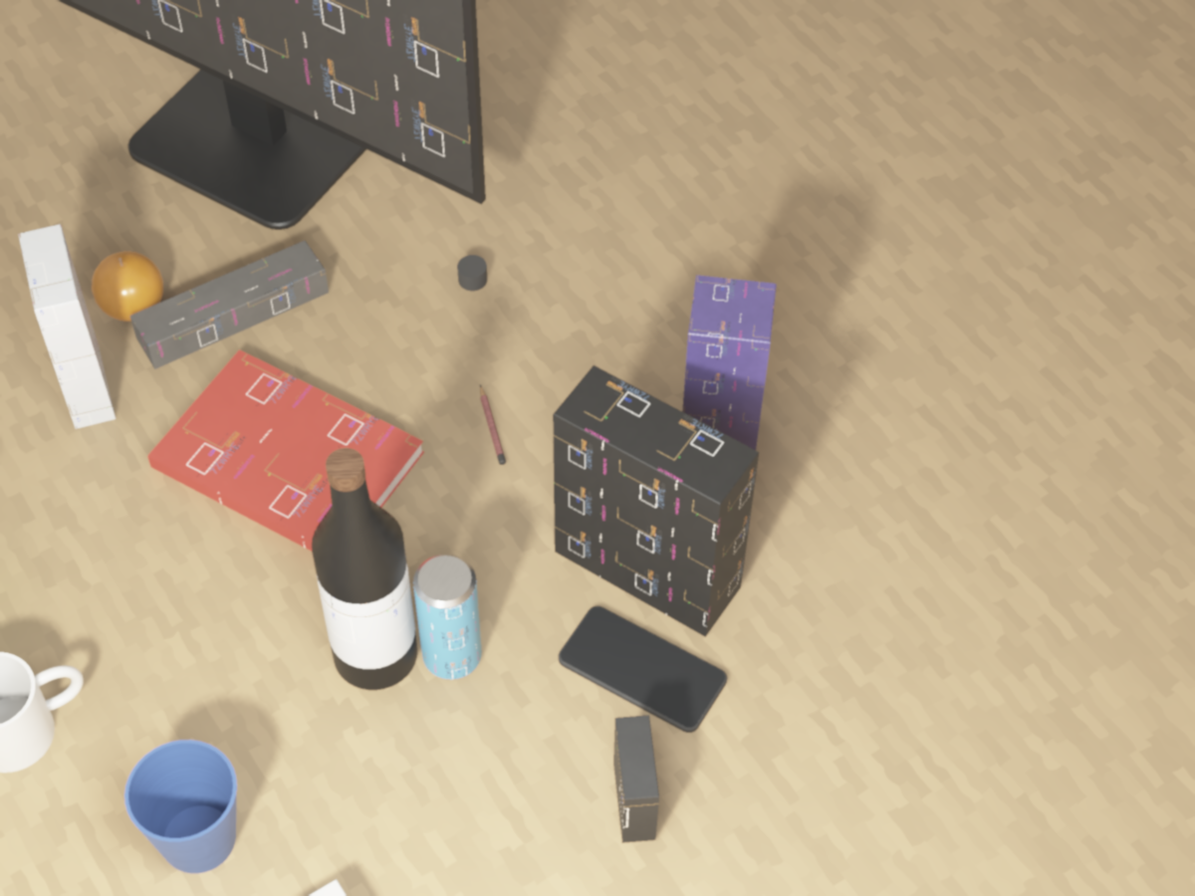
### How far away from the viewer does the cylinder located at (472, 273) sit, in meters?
2.04 metres

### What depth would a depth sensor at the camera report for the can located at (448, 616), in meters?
1.71 metres

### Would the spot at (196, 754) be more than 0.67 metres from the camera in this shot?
Yes

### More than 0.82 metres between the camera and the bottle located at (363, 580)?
Yes

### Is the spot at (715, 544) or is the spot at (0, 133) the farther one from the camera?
The spot at (0, 133)

